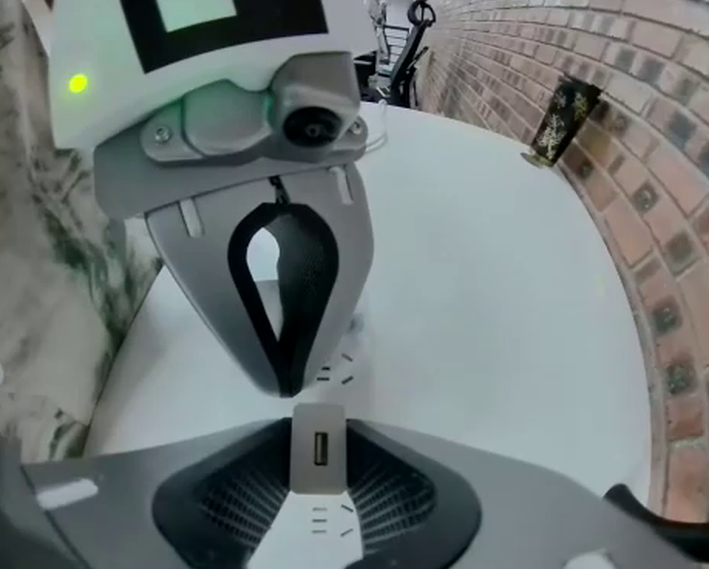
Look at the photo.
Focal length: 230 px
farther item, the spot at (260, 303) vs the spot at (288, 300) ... the spot at (288, 300)
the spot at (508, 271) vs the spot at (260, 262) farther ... the spot at (508, 271)
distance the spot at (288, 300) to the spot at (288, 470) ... 89 mm
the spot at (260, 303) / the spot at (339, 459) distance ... 77 mm
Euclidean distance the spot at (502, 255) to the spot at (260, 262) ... 246 mm
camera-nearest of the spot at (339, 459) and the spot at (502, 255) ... the spot at (339, 459)
